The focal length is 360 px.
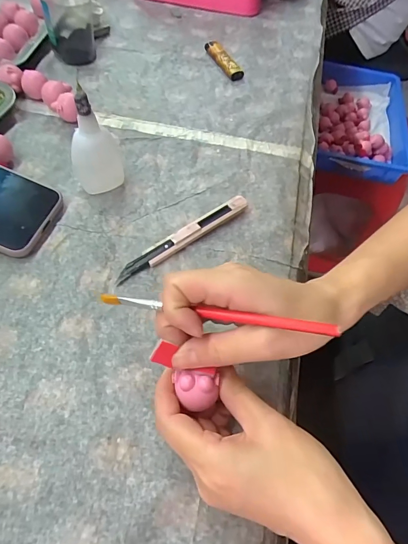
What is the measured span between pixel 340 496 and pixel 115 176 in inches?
12.08

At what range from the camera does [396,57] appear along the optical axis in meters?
1.017

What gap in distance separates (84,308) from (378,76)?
1.011 metres

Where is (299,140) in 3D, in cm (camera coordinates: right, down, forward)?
(11.1, -15.3, 42.3)

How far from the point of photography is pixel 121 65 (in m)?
0.468

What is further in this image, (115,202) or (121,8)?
(121,8)

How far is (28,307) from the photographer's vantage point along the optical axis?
11.47 inches

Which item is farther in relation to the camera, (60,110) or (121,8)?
(121,8)

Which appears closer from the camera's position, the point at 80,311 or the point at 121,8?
the point at 80,311

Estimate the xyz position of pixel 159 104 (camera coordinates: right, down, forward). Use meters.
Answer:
(-0.053, -0.200, 0.436)

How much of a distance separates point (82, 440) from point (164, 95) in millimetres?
387

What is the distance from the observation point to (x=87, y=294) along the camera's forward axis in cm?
30.1

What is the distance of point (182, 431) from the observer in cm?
20.0

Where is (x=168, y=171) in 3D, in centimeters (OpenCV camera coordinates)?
(-3.7, -10.4, 37.8)

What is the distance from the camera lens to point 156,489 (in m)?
0.228

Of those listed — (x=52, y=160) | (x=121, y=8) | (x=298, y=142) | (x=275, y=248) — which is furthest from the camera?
(x=121, y=8)

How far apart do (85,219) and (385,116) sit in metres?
0.875

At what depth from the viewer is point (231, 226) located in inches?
13.68

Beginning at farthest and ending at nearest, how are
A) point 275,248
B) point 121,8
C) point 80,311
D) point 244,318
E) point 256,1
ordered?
point 256,1 > point 121,8 > point 275,248 > point 80,311 > point 244,318

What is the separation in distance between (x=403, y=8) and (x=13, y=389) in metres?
1.183

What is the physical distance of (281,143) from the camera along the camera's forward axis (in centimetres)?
41.6

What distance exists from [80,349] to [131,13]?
20.12 inches

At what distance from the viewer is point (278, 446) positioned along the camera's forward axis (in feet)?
0.631
